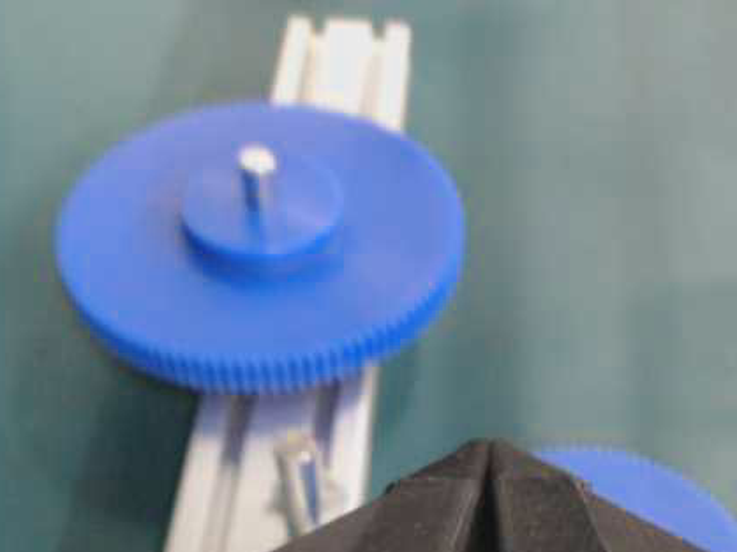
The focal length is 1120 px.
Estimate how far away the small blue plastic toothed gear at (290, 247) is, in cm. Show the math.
Real size: about 15.9 cm
Endpoints: (57, 247), (462, 247)
Apparent size = 462 - 57 = 405 px
Distance = focal length * real size / apparent size = 1120 * 15.9 / 405 = 44.0 cm
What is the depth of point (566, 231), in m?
0.538
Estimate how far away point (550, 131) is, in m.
0.588
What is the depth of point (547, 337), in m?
0.492
